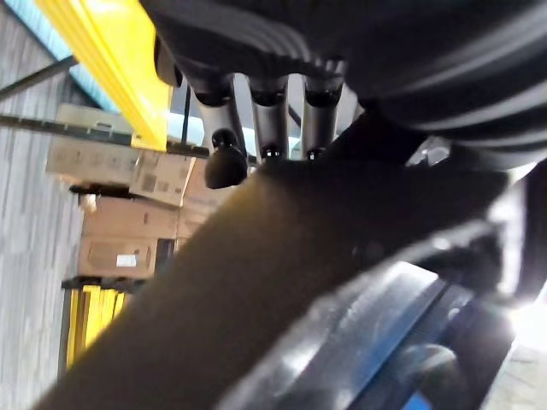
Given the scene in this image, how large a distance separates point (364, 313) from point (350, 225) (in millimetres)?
25

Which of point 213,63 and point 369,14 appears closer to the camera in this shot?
point 369,14

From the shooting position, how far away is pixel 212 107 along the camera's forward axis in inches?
4.51

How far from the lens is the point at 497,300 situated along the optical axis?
8.7cm

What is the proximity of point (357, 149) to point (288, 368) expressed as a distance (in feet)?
0.22

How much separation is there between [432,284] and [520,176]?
3.9 centimetres

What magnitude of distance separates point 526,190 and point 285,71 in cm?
7.1

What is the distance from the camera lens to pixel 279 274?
0.07 m

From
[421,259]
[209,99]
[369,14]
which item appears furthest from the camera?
[209,99]

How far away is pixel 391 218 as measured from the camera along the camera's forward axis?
7.3cm

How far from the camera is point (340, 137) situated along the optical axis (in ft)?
0.30

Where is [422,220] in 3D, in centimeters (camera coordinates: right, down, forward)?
(3.8, 0.0, 7.0)

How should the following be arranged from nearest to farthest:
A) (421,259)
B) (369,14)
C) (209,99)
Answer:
(369,14), (421,259), (209,99)

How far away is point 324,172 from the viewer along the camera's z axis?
0.09 metres

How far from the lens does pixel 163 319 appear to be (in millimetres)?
70

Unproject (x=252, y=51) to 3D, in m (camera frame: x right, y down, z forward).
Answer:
(-0.007, -0.044, 0.070)

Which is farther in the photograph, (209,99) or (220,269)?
(209,99)

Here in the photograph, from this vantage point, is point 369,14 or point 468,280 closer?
point 369,14

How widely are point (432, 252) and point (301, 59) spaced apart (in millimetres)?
61

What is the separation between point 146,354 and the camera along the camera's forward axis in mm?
65

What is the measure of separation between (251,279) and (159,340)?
0.03 m

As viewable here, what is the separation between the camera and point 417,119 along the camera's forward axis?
63 mm

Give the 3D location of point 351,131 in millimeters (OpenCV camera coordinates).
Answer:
(24, -30, 89)
